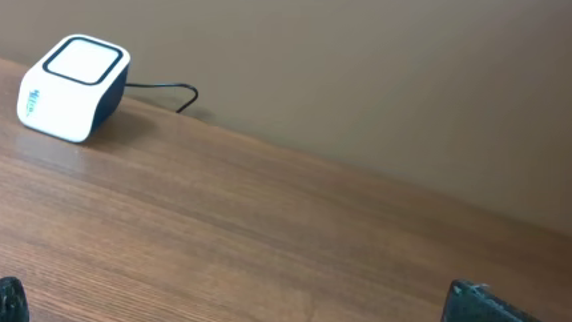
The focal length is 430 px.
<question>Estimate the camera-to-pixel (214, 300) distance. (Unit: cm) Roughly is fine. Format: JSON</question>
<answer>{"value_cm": 34}</answer>
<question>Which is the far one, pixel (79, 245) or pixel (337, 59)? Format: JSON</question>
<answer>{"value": "pixel (337, 59)"}</answer>
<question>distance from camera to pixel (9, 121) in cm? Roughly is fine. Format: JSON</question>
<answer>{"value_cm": 45}</answer>
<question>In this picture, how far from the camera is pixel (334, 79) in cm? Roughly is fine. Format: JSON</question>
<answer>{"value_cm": 61}</answer>
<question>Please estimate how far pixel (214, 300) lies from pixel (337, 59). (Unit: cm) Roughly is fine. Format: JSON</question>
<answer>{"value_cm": 38}</answer>
